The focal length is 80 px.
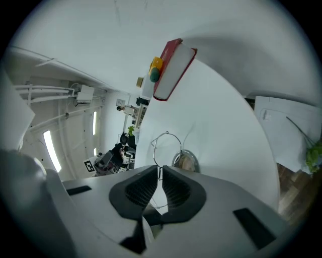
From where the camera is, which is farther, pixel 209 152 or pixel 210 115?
pixel 210 115

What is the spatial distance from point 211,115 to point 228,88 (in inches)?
2.28

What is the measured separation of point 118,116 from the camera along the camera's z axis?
4.358 meters

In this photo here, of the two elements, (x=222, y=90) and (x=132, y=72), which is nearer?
(x=222, y=90)

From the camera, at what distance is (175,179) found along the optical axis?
0.240ft

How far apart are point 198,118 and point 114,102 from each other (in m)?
5.184

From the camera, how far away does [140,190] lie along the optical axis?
0.066 m

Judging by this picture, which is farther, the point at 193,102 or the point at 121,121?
the point at 121,121

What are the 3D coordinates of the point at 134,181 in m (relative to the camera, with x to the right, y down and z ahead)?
(-0.025, 0.051, 0.062)

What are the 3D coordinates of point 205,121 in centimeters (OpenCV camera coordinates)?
(8.8, -1.1, 13.7)

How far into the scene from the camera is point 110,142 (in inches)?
180.85

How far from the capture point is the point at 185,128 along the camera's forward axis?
19.3 cm

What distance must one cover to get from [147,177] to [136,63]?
3.459ft

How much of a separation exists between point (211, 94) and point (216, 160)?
0.124 metres

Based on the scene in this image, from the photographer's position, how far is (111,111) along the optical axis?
4.244m

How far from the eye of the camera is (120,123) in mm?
4458

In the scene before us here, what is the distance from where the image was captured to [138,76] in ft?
3.718
